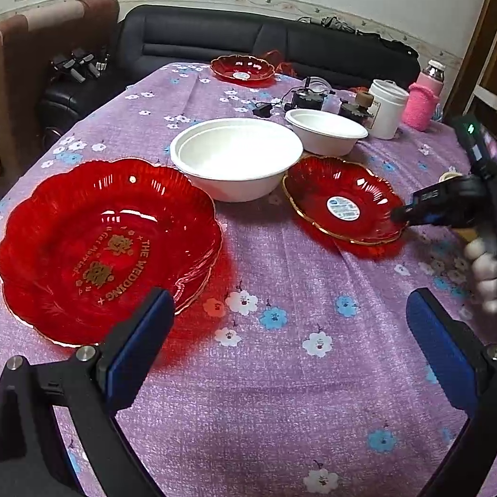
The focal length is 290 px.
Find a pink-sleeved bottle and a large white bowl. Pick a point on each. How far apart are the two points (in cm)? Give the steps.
Pink-sleeved bottle: at (423, 105), depth ~ 65.1 cm
Large white bowl: at (240, 157), depth ~ 38.4 cm
Gap across the image ~ 44.2 cm
Depth gap = 65.1 - 38.4 = 26.7 cm
Total distance = sqrt(gap across the image**2 + depth gap**2) = sqrt(44.2**2 + 26.7**2) = 51.6 cm
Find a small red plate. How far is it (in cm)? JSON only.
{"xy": [344, 209], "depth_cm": 36.9}
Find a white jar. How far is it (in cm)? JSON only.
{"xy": [387, 114], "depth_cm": 55.1}
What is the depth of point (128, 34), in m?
1.249
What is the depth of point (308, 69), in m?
1.474
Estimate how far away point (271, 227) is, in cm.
31.8
